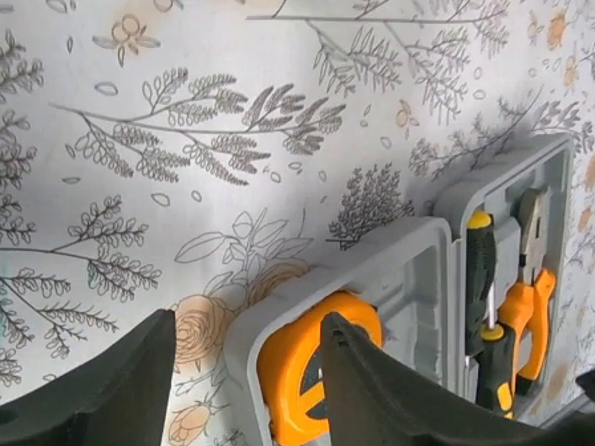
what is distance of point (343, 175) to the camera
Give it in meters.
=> Approximately 0.217 meters.
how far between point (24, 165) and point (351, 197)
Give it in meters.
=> Roughly 0.132 meters.
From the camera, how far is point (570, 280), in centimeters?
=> Its depth is about 44.0 centimeters.
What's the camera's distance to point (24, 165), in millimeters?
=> Around 131 millimeters.
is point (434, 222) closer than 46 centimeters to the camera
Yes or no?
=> yes
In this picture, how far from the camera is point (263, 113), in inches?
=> I'd say 7.2 inches.
